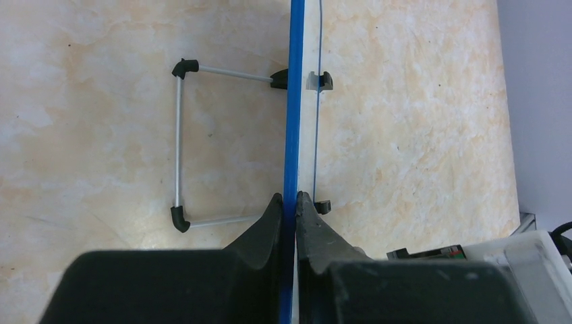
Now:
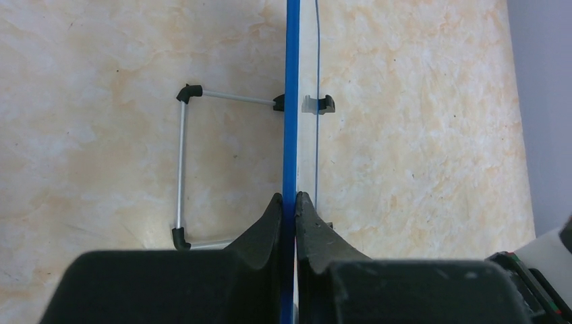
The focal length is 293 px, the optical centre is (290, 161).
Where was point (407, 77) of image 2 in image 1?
[390, 46]
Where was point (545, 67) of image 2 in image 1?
[530, 32]
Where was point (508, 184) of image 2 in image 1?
[493, 153]
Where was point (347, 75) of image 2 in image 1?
[327, 45]
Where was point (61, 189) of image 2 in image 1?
[16, 178]
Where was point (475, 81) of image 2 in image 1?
[460, 48]
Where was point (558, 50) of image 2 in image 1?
[543, 13]
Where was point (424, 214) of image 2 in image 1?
[410, 187]
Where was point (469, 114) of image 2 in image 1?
[454, 83]
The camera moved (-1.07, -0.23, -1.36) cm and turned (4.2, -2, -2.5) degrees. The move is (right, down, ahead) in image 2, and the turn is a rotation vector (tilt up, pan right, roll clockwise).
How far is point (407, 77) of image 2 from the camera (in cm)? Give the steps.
Same point in image 1: (390, 46)
Lens distortion: small
Corrected for the turn = (390, 46) rotated by (-4.2, 2, 2.5) degrees = (403, 73)
Shift in x = 403 - 407 = -4 px, too small to triangulate
Depth by eye ≈ 44.6 cm
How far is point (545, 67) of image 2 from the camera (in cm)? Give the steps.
Same point in image 1: (530, 32)
Lens distortion: small
Corrected for the turn = (530, 32) rotated by (-4.2, 2, 2.5) degrees = (545, 64)
Shift in y = 64 - 67 = -3 px, too small to triangulate
Depth by eye ≈ 61.7 cm
